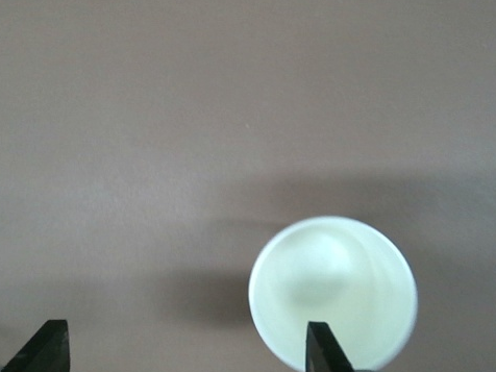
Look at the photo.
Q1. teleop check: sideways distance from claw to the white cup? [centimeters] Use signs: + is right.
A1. 9.1

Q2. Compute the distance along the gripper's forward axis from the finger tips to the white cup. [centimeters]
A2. 10.6

